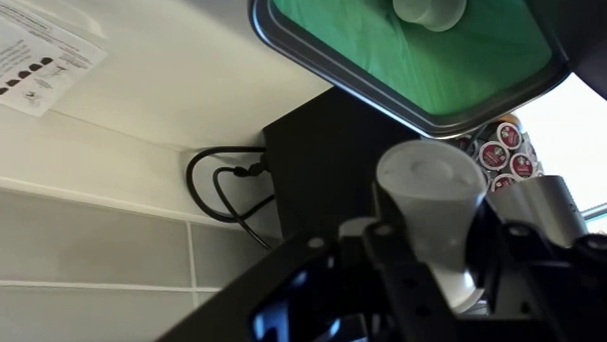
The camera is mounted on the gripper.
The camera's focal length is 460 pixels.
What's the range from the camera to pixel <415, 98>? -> 35.0 cm
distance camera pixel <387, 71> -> 32.3 cm
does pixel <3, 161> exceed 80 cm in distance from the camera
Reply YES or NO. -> NO
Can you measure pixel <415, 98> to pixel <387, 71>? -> 4.1 cm
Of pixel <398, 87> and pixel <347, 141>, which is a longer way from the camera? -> pixel <347, 141>
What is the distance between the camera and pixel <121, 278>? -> 56.9 cm
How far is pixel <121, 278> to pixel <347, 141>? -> 31.9 cm
